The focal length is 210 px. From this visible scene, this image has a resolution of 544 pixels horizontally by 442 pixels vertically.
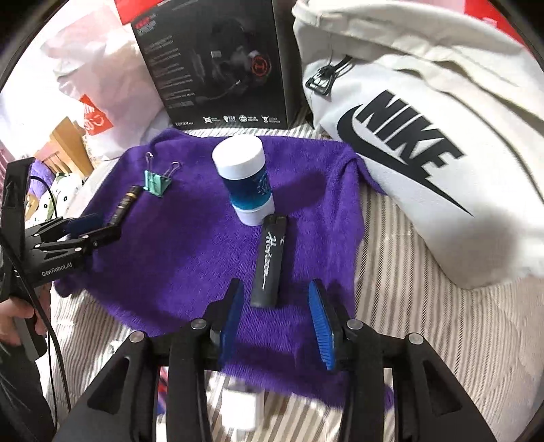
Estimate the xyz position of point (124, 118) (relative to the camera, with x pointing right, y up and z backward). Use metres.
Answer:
(-0.244, 0.180, -0.233)

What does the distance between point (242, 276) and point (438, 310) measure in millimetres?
170

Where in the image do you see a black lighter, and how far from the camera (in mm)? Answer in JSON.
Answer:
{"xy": [269, 261], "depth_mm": 155}

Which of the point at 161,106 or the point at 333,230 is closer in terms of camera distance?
the point at 333,230

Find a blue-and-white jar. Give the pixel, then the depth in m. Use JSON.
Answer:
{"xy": [246, 179], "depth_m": 0.136}

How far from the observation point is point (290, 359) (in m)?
0.13

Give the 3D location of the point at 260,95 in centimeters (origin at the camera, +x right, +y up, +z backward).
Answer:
(-1.9, 17.2, -22.5)

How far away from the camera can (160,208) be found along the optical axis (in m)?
0.21

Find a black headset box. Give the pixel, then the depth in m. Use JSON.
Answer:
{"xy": [217, 64], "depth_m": 0.192}

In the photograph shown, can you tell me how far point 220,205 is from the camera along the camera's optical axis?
20.3 cm

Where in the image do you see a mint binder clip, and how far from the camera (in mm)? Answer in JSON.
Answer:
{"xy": [156, 182], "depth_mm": 217}

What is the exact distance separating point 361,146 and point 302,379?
19.1cm

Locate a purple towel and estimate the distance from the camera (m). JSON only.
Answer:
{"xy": [177, 245], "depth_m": 0.186}

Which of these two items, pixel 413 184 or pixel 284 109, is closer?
pixel 413 184

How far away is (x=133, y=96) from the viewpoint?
21.8 cm

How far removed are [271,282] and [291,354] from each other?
0.06 metres

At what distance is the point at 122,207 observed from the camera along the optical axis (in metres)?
0.21

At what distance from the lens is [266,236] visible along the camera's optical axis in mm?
166

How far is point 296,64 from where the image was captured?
194mm

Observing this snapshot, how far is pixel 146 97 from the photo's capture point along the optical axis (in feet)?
0.78

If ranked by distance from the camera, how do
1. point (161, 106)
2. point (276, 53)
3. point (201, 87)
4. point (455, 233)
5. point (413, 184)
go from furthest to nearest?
point (161, 106) → point (201, 87) → point (276, 53) → point (413, 184) → point (455, 233)

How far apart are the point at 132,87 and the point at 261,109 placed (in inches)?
8.45

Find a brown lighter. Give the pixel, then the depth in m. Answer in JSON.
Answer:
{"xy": [125, 203], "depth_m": 0.218}
